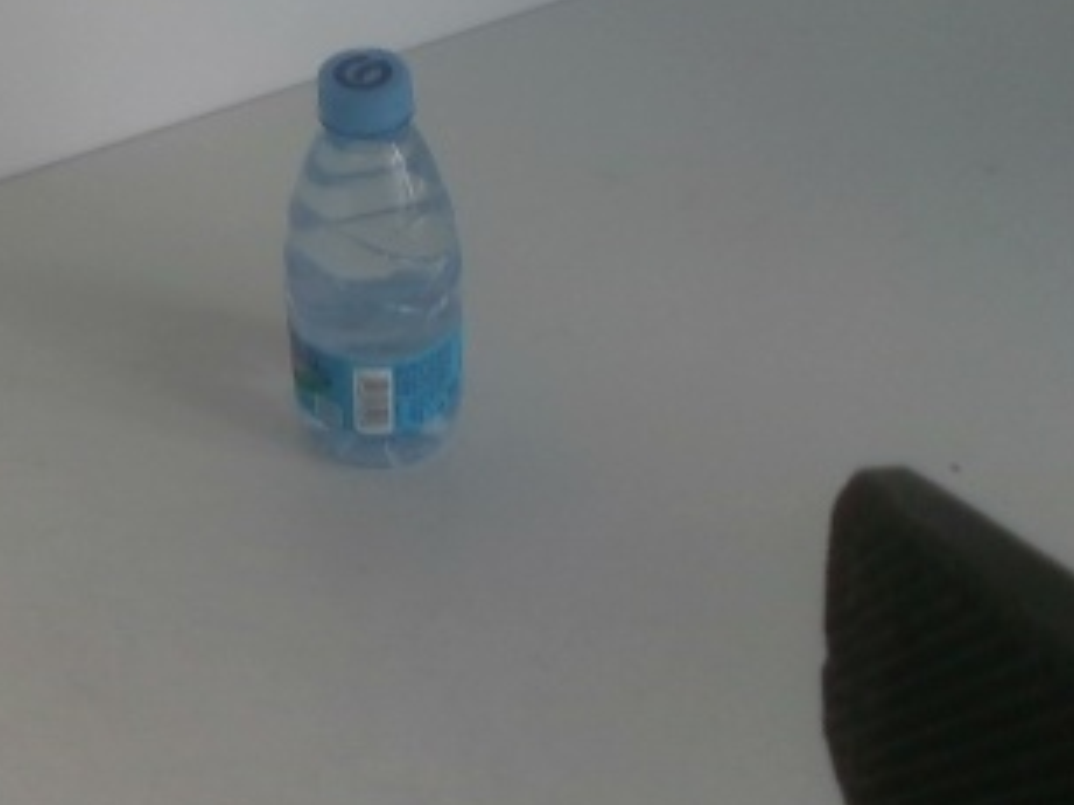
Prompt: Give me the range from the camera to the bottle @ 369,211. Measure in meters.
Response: about 0.530 m

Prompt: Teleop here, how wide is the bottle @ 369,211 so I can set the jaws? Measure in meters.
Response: about 0.061 m

